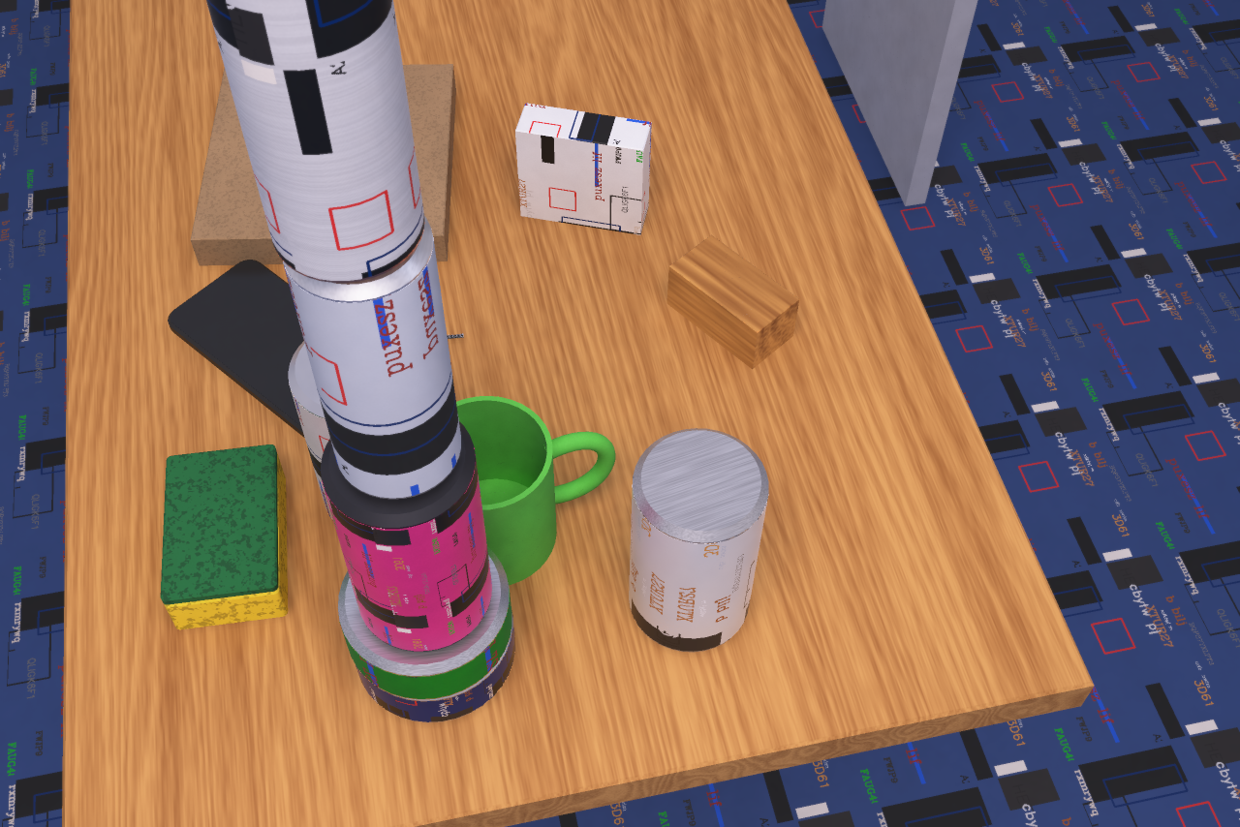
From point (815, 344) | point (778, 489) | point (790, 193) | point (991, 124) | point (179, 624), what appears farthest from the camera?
point (991, 124)

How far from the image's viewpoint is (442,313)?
0.532 meters

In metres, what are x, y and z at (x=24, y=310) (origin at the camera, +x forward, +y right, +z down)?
(2.067, -0.864, -0.150)

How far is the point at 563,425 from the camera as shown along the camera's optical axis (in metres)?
0.852

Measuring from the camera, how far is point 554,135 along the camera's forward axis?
2.910ft

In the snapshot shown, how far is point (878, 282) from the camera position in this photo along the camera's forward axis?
3.023 ft

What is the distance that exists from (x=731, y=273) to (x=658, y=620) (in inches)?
9.46

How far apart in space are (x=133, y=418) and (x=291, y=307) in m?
0.117

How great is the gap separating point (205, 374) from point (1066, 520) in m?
1.319

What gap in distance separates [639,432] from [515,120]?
0.927 ft

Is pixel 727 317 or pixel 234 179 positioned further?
pixel 234 179

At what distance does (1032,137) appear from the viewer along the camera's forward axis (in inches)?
90.62

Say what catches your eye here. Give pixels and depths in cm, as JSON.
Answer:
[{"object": "can", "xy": [416, 555], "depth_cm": 61.0}, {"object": "box", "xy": [583, 168], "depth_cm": 90.3}]

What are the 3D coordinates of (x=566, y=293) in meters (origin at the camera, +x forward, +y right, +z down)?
(0.913, -0.034, -0.077)

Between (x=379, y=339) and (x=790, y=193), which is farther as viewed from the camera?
(x=790, y=193)

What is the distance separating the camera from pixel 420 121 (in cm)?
96.8

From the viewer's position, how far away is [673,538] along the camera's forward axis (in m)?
0.671

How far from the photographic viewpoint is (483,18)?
1.072 meters
